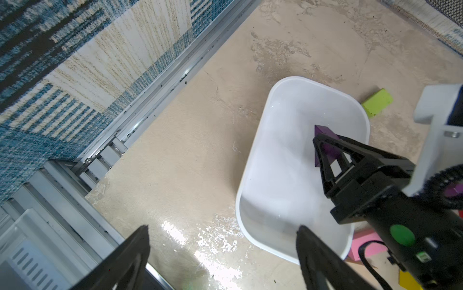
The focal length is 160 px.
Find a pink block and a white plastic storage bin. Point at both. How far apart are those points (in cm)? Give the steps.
Pink block: at (365, 236), depth ≈ 26.3 cm
White plastic storage bin: at (282, 200), depth ≈ 28.0 cm
Difference across the image ≈ 13.9 cm
Depth difference = 28.0 − 26.3 = 1.7 cm
Total distance = √(difference across the image² + depth difference²) = √(13.9² + 1.7²) = 14.0 cm
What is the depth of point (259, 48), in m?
0.34
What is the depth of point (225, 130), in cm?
30.0
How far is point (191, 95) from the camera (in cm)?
31.2
